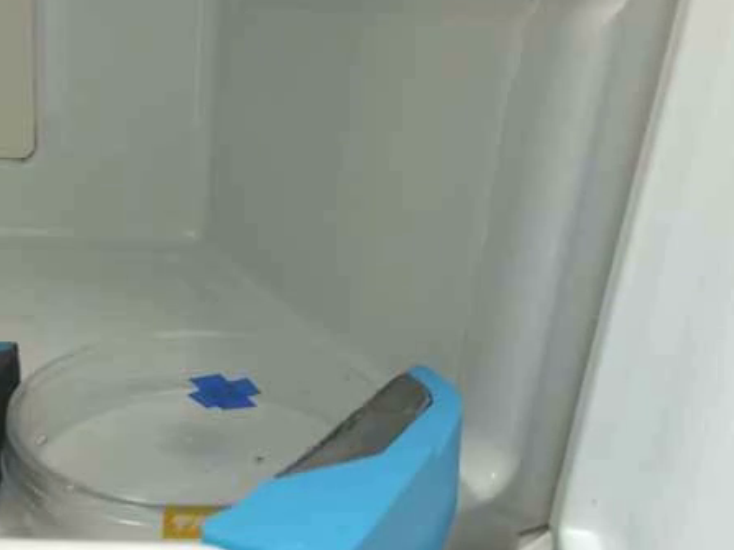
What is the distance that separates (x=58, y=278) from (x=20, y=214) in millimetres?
60

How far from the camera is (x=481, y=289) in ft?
0.697

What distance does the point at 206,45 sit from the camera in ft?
1.299

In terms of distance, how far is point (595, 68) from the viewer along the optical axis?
0.178 meters

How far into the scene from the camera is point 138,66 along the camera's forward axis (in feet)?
1.273

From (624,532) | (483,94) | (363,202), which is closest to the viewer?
(624,532)

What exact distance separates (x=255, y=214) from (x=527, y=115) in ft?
0.624

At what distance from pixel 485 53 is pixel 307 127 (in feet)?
0.377

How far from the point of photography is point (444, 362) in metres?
0.229

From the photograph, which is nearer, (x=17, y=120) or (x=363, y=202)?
(x=363, y=202)

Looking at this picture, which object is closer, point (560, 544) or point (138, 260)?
point (560, 544)

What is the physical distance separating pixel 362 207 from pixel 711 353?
16.3cm

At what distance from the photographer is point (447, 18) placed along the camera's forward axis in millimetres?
227

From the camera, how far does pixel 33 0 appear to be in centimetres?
36.2

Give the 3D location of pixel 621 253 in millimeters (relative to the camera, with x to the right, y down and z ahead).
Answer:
(59, -5, 162)

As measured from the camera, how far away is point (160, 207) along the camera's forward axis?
1.342ft

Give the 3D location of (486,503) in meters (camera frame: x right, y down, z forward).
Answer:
(0.035, 0.067, 0.204)
